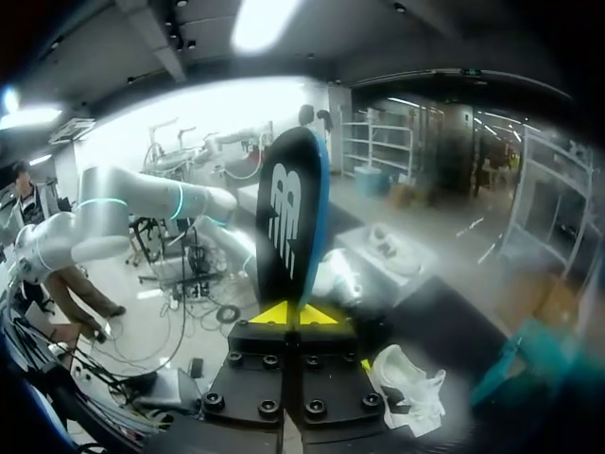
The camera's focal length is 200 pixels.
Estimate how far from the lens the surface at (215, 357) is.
It's roughly 43.3 in from the lens.
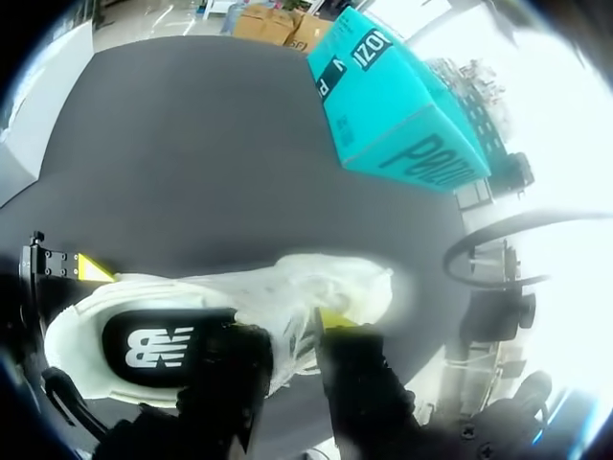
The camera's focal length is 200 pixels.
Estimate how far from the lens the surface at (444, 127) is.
It's roughly 6.5 in from the lens.
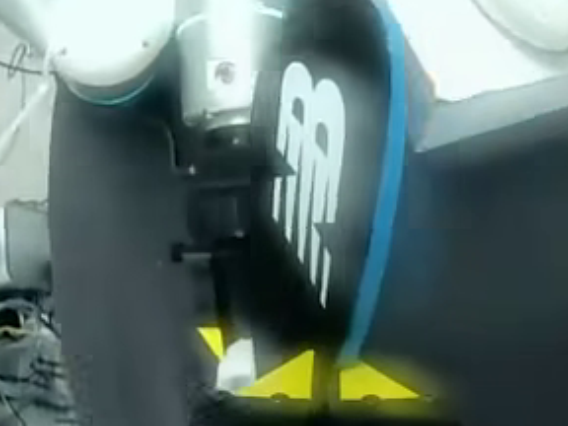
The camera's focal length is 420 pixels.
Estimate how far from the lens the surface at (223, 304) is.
It's roughly 14.1 in from the lens.
